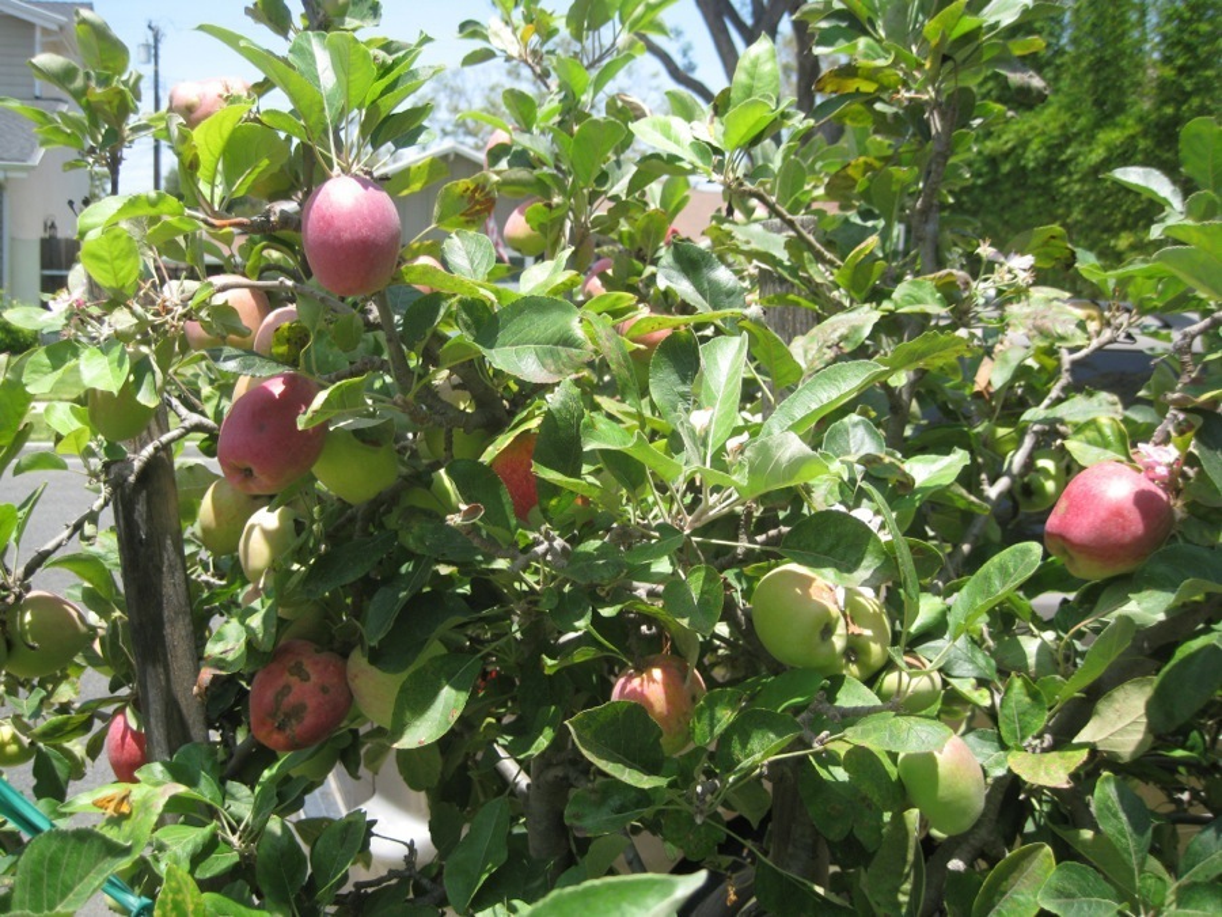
**Question:** Edge to edge, how wide is the ripe red apple at pixel (x=1108, y=520) in mm? Format: JSON
**Answer:** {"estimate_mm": 66}

**Question:** open gripper how much for the tree trunk at pixel (x=158, y=599) in mm? Format: JSON
**Answer:** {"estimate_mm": 37}

**Question:** Set the gripper width for the green leaf at pixel (x=535, y=340): how wide is it in mm? Format: JSON
**Answer:** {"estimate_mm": 44}

